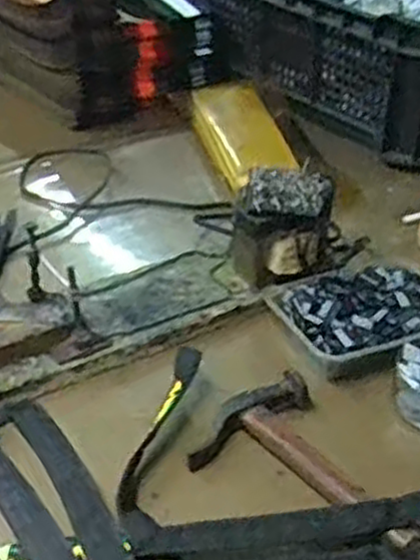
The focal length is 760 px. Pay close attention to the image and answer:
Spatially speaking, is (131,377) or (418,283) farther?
(418,283)

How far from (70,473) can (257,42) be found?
0.845 m

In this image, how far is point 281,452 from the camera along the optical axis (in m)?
0.579

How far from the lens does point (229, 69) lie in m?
1.260

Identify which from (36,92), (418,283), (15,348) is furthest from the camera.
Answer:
(36,92)

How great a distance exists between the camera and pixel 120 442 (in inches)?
23.44

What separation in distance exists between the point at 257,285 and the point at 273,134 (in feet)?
1.062

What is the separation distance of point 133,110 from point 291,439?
2.315 feet

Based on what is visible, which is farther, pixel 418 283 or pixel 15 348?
pixel 418 283

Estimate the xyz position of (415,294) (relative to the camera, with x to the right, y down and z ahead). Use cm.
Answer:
(20.0, 1.3, 72.8)

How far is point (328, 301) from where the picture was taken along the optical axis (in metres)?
0.713

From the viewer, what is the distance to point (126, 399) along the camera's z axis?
633 millimetres

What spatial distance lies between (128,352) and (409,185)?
511 millimetres

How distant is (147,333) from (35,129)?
26.63 inches

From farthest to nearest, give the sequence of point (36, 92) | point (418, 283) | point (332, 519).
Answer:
point (36, 92)
point (418, 283)
point (332, 519)

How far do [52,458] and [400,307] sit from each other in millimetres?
347

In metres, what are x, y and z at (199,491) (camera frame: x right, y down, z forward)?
(-0.007, 0.158, 0.564)

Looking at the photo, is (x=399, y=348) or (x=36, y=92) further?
(x=36, y=92)

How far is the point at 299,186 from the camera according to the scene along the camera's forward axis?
2.407 feet

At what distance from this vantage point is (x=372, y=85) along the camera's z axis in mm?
1059

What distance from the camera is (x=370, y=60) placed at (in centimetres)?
105.1

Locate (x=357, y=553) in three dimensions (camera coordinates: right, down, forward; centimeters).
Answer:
(9.9, 18.5, 49.4)

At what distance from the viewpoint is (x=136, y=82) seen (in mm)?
1196
